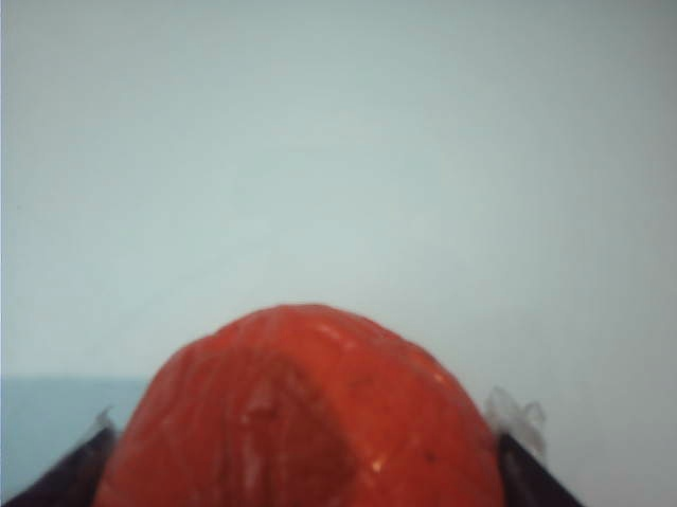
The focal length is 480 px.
### Would point x=601, y=336 be farther from the viewpoint than point x=328, y=114?
no

### Report the point-to-point distance between point x=328, y=114 and point x=100, y=116. Give it in mm. Leave out the unit.
94

### camera to point x=15, y=256 distance pls
Give it in mm. Leave out the unit.
141

### I want to know how far point x=281, y=80 is from the camera. Give it in mm. Leave out the unit.
225

### depth from camera for point x=100, y=116
Give it in mm. Leave out the unit.
182

### Who's farther from the camera here, point x=659, y=70 or point x=344, y=159?
point x=659, y=70

### need distance point x=344, y=159 to point x=601, y=336
Give it in mm. Leave out the unit.
125

### how far apart point x=659, y=70 and point x=281, y=80
Give it in mm. Leave out the unit.
311

